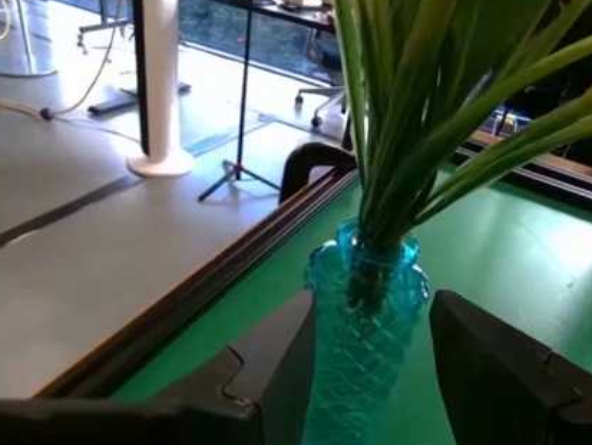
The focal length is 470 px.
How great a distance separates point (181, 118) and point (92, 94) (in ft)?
2.255

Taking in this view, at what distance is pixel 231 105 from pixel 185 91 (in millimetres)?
413

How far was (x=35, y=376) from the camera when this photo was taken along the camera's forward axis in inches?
55.40

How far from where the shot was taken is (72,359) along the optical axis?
1.473 m

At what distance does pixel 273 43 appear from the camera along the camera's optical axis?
141.98 inches

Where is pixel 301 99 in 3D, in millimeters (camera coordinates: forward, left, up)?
(3552, -50, 934)

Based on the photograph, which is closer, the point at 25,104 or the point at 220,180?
the point at 220,180

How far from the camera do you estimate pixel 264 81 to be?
12.258 feet

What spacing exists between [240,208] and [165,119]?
63.3 centimetres

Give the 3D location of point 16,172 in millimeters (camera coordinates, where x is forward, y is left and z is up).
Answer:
(2379, 1363, 242)

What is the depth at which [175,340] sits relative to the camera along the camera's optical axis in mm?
307

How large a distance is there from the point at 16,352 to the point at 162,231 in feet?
2.523

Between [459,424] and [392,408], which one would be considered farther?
[392,408]

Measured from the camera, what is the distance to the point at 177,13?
2237mm

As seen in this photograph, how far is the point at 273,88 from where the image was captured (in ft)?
12.067

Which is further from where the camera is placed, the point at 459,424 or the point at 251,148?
the point at 251,148

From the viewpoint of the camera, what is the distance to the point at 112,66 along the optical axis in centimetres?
373.4

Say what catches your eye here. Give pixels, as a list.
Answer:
- blue glass vase (361, 336)
